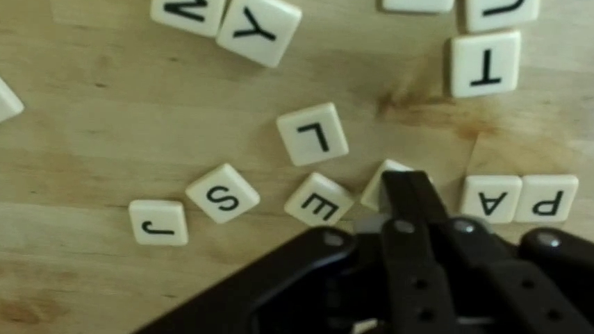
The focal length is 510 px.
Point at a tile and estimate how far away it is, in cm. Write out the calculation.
Location: (260, 23)
Opposite edges: (226, 12), (290, 41)
Apparent size = √((290 - 226)² + (41 - 12)²) = 70 px
Real size ≈ 1.9 cm
Depth = focal length × real size / apparent size = 510 × 1.9 / 70 = 13.8 cm
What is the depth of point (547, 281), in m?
0.098
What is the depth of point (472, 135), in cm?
16.5
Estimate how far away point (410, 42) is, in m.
0.147
